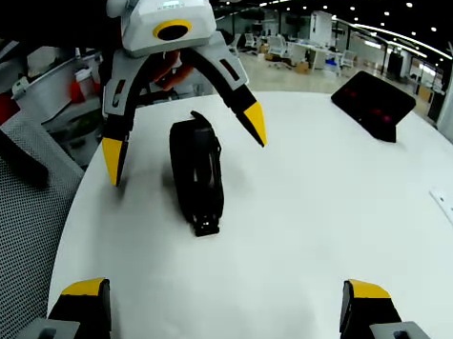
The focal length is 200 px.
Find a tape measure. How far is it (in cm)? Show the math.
Pixel: (196, 173)
Opposite edges: (173, 175), (221, 172)
Span in the image = sqrt((221 - 173)**2 + (175 - 172)**2) = 48 px
Actual span ~ 4.7 cm
Depth = focal length * actual span / span in the image = 200 * 4.7 / 48 = 19.6 cm
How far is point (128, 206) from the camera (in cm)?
22.3
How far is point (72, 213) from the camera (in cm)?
21.0
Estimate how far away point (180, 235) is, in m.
0.194
